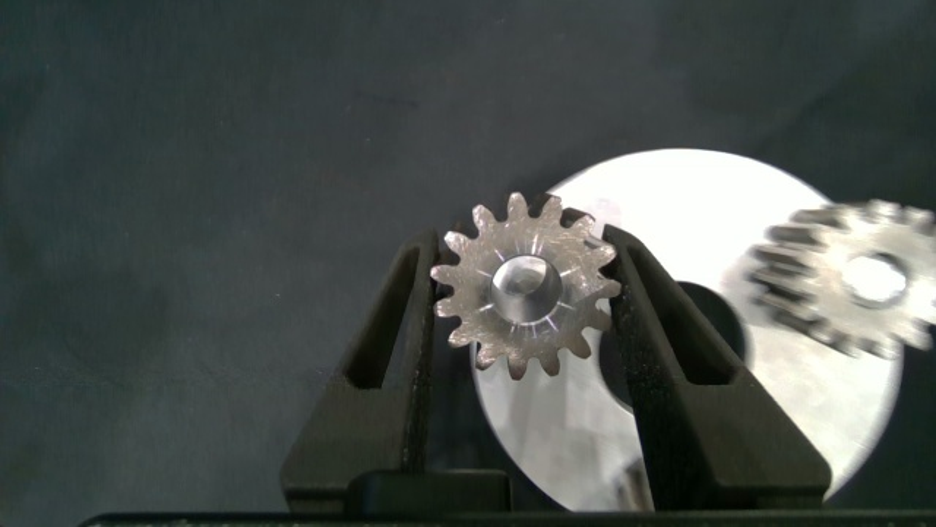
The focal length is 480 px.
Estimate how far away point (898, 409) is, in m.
0.156
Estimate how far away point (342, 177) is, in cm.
18.5
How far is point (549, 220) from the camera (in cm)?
10.3
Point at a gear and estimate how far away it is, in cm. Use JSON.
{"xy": [528, 283], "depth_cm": 10.5}
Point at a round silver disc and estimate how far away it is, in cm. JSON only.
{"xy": [696, 199], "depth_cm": 15.3}
